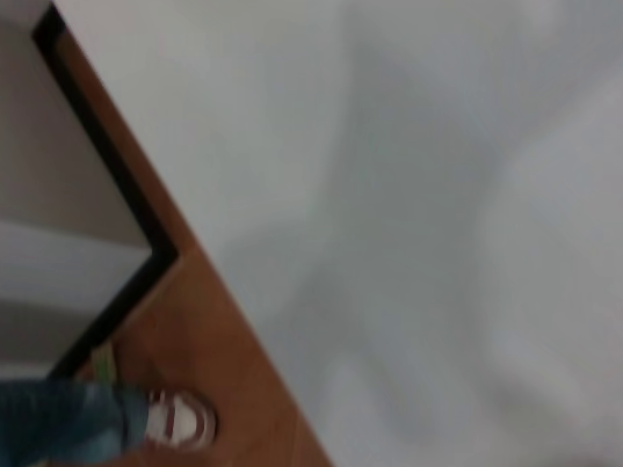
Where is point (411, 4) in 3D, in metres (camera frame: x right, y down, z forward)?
(0.047, -0.109, 0.335)

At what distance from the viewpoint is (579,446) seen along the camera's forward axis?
260mm

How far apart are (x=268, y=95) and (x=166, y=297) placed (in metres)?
1.165

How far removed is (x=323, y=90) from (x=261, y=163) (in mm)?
50

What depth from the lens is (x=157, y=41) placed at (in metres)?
0.434

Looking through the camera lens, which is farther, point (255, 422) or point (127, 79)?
point (255, 422)

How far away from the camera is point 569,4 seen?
0.957 ft

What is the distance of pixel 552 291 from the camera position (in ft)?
0.901

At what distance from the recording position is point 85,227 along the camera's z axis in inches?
52.81

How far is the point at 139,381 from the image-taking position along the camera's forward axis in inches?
58.69

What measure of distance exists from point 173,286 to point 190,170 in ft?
3.657

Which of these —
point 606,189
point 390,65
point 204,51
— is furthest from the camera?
point 204,51

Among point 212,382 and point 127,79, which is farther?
point 212,382

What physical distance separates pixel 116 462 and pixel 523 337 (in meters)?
1.399

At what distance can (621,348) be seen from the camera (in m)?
0.258

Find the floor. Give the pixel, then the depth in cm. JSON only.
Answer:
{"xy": [224, 400], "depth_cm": 135.1}

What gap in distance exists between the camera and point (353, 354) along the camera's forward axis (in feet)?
1.047

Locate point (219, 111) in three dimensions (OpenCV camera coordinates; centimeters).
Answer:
(-5.1, -6.8, 39.4)
